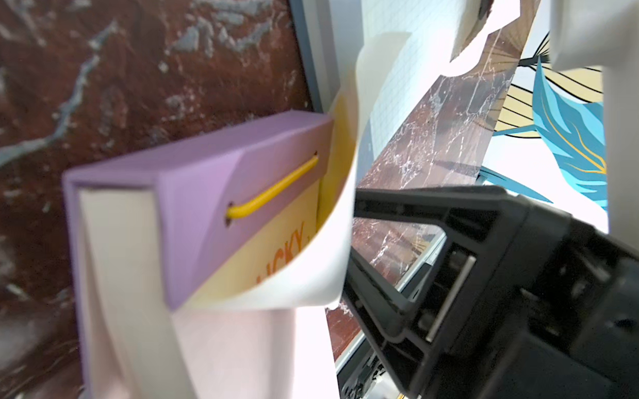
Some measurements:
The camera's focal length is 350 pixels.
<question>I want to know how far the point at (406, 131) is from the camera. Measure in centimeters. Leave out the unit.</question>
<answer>23.5</answer>
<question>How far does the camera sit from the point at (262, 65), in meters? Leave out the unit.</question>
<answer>0.109</answer>
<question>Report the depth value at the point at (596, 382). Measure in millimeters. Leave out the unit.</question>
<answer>71</answer>
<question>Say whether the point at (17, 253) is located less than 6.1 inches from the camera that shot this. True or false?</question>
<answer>True.</answer>
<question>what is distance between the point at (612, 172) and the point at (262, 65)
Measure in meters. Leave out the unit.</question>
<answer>0.105</answer>
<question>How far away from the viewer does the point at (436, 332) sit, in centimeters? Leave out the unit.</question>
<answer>10.9</answer>
